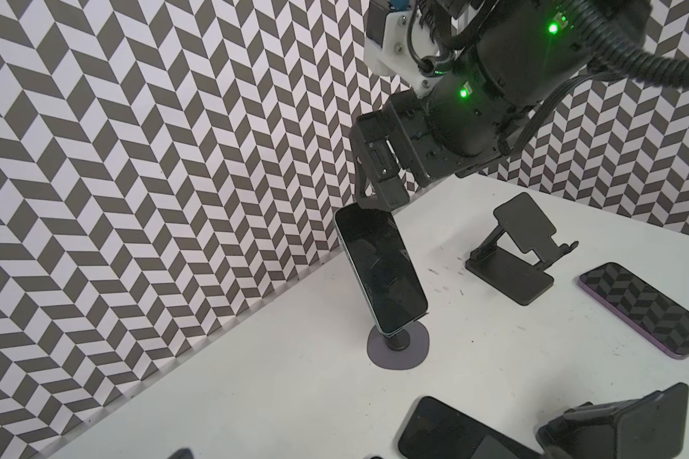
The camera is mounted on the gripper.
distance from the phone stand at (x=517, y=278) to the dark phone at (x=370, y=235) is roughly 25.0 centimeters
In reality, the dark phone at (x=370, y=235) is 7.0 centimeters wide.
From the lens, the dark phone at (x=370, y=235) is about 40.9 centimeters away.
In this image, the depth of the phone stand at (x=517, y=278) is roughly 51.8 centimeters.
